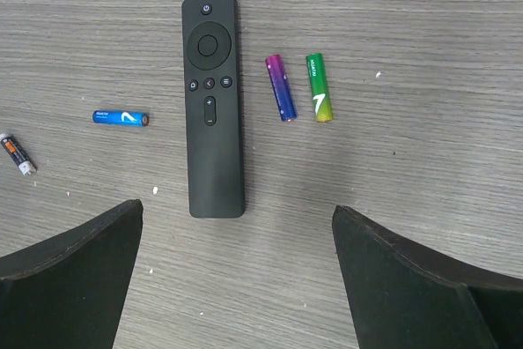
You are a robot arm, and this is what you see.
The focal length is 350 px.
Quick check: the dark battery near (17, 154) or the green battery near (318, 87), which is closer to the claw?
the green battery
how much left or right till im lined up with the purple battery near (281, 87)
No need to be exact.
right 3cm
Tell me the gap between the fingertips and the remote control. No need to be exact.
about 10cm
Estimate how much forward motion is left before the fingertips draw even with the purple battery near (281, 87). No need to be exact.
about 10cm
